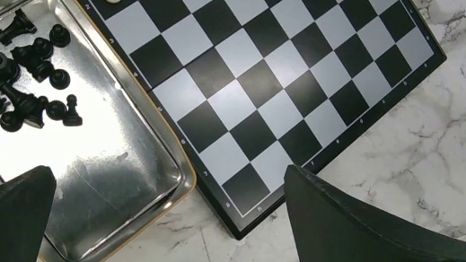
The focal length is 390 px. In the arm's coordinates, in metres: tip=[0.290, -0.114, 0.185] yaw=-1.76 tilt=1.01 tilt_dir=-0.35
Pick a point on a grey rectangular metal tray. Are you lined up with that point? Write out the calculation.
Grey rectangular metal tray: at (115, 158)
Spot straight below the gripper: (123, 173)
Error right in the image ≈ -0.007 m
Error up in the image ≈ 0.011 m
Image right, in the arm's axes = (cos(yaw), sin(yaw)) = (cos(-1.76), sin(-1.76)) = (-0.188, -0.982)
Image up, in the arm's axes = (-sin(yaw), cos(yaw)) = (0.982, -0.188)
Move = error right × image right + error up × image up = -0.007 × (-0.188, -0.982) + 0.011 × (0.982, -0.188) = (0.012, 0.005) m
Goal = tip + move = (0.290, -0.114) + (0.012, 0.005) = (0.302, -0.109) m
Length of the move = √(0.012² + 0.005²) = 0.013 m
Lined up (within 0.02 m)? 0.013 < 0.02, so yes
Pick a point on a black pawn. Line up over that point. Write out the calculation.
Black pawn: at (73, 120)
Spot straight below the gripper: (123, 173)
Error right in the image ≈ -0.040 m
Error up in the image ≈ 0.039 m
Image right, in the arm's axes = (cos(yaw), sin(yaw)) = (cos(-1.76), sin(-1.76)) = (-0.188, -0.982)
Image up, in the arm's axes = (-sin(yaw), cos(yaw)) = (0.982, -0.188)
Move = error right × image right + error up × image up = -0.040 × (-0.188, -0.982) + 0.039 × (0.982, -0.188) = (0.046, 0.032) m
Goal = tip + move = (0.290, -0.114) + (0.046, 0.032) = (0.336, -0.082) m
Length of the move = √(0.046² + 0.032²) = 0.056 m
Lined up before the move (within 0.02 m)? 0.056 ≥ 0.02, so no
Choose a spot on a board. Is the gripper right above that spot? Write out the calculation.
Board: at (274, 43)
Spot straight below the gripper: (123, 173)
Error right in the image ≈ 0.124 m
Error up in the image ≈ 0.110 m
Image right, in the arm's axes = (cos(yaw), sin(yaw)) = (cos(-1.76), sin(-1.76)) = (-0.188, -0.982)
Image up, in the arm's axes = (-sin(yaw), cos(yaw)) = (0.982, -0.188)
Move = error right × image right + error up × image up = 0.124 × (-0.188, -0.982) + 0.110 × (0.982, -0.188) = (0.085, -0.142) m
Goal = tip + move = (0.290, -0.114) + (0.085, -0.142) = (0.375, -0.256) m
Length of the move = √(0.085² + (-0.142)²) = 0.165 m
Lined up (within 0.02 m)? 0.165 ≥ 0.02, so no
